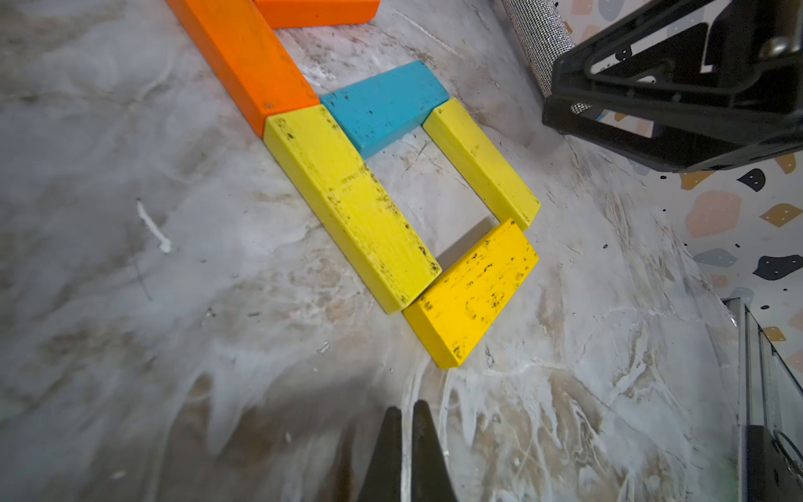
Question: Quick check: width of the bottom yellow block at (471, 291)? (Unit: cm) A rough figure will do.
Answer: 3 cm or so.

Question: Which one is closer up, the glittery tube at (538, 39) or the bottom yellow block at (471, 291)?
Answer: The bottom yellow block, it seems.

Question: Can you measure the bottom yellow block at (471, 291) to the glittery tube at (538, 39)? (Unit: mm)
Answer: They're about 294 mm apart.

